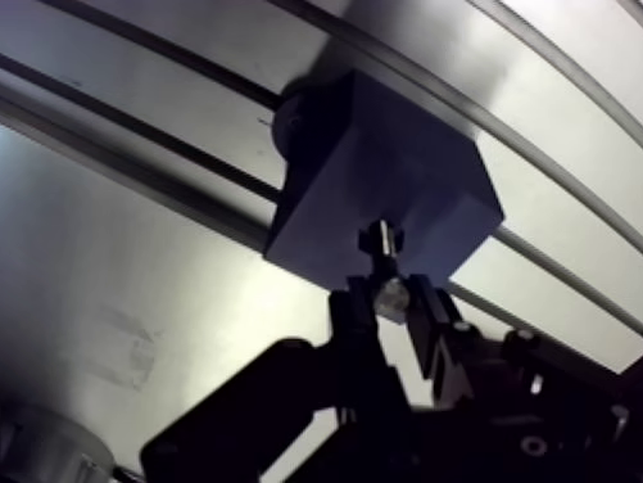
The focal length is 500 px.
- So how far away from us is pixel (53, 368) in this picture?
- Approx. 388 mm
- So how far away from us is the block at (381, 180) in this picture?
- Approx. 185 mm
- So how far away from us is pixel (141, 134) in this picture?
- Approx. 260 mm
